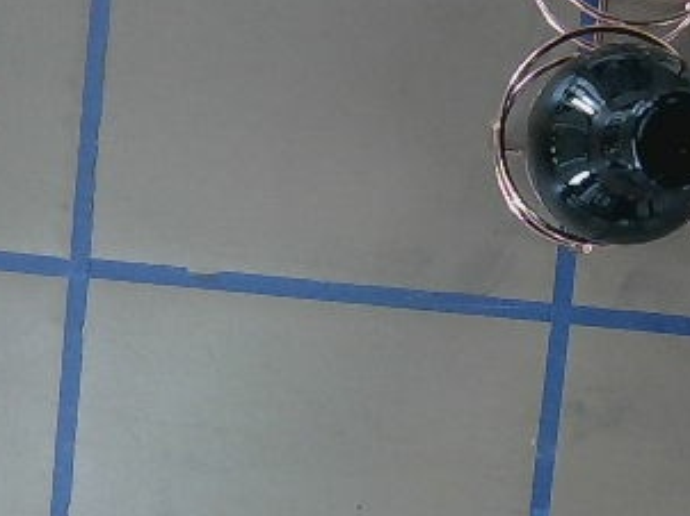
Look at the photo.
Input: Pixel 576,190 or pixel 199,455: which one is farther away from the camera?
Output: pixel 199,455
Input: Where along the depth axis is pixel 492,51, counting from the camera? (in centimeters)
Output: 52.9
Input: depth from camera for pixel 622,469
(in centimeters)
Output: 52.2
